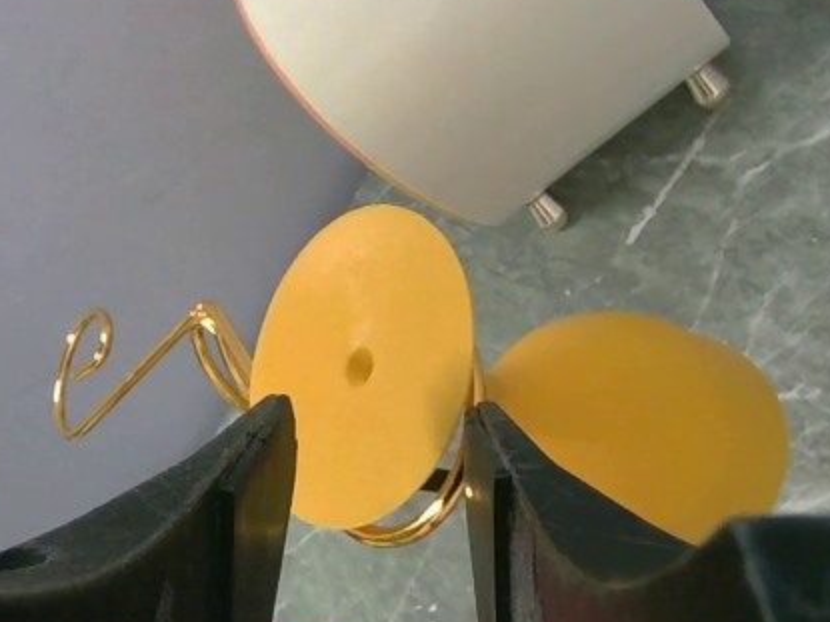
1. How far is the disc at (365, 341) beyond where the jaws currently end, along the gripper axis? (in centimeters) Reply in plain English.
The forward offset of the disc at (365, 341) from the gripper's fingertips along the approach axis is 3.0 centimeters.
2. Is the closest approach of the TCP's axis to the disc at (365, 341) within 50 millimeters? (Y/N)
Y
